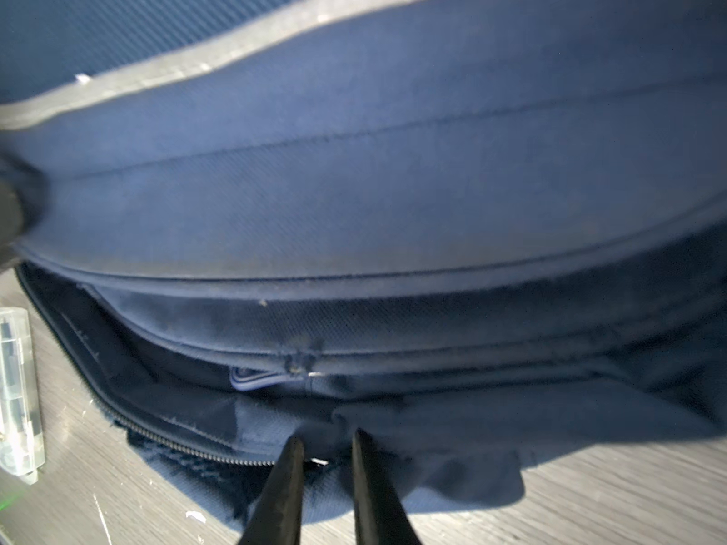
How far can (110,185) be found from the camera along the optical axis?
7.2 centimetres

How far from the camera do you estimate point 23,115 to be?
0.243 ft

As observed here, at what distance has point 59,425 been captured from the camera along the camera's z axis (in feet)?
0.733

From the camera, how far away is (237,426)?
10.5cm

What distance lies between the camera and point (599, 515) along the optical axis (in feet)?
0.398

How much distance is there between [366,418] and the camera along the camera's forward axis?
0.328 ft

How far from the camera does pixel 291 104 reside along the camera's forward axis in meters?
0.059

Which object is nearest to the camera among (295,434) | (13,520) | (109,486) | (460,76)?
(460,76)

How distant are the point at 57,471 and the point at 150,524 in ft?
0.372

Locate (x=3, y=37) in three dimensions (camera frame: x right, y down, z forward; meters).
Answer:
(-0.099, -0.061, 0.074)

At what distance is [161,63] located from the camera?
62mm

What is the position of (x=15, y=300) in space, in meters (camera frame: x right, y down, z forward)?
(-0.294, 0.022, 0.227)

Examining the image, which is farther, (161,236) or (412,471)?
(412,471)

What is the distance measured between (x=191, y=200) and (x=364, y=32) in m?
0.048

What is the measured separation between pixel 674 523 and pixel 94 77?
215 mm

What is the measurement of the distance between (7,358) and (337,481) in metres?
0.301

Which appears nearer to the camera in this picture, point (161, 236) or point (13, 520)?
point (161, 236)
